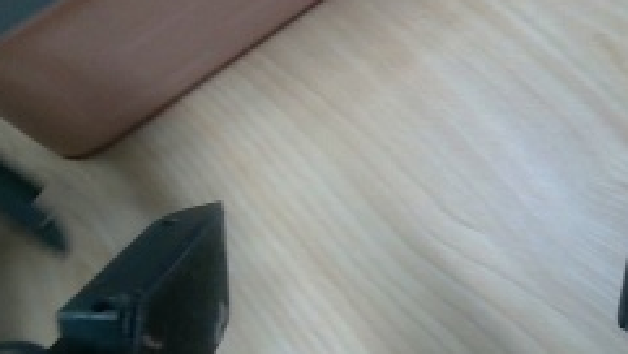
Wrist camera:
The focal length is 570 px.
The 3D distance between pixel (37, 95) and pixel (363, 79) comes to 13.2 cm.
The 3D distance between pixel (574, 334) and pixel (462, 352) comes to 3.6 cm.
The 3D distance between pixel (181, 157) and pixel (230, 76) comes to 4.7 cm.
